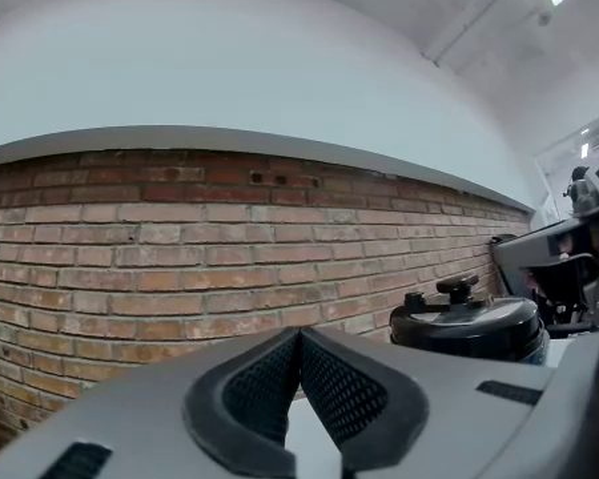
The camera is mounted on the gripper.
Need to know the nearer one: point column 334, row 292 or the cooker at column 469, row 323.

the cooker at column 469, row 323

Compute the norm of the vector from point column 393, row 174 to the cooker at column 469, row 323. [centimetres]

approximately 72.2 centimetres

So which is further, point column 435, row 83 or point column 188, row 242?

point column 435, row 83

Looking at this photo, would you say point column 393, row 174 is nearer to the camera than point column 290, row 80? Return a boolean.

false

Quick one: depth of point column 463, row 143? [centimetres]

approximately 91.5 centimetres

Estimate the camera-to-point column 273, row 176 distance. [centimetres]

approximately 59.9 centimetres

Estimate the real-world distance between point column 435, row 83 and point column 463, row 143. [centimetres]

approximately 61.4 centimetres

